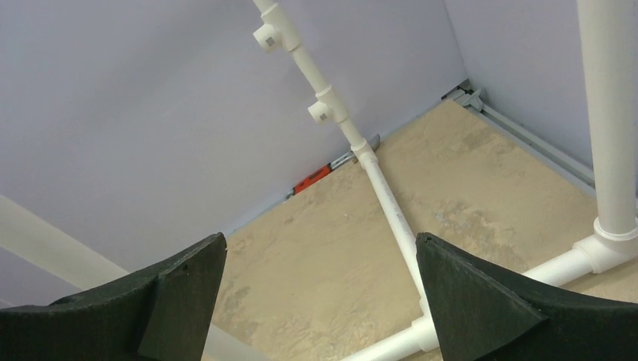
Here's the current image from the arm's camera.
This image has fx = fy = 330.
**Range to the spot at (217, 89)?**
I'd estimate 0.608 m.

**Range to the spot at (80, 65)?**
I'd estimate 0.549 m.

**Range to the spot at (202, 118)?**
I'd estimate 0.631 m.

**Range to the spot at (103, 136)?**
I'd estimate 0.618 m.

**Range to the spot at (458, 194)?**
I'd estimate 0.478 m.

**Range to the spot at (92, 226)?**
I'd estimate 0.721 m.

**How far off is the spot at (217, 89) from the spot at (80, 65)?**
About 0.224 m apart.

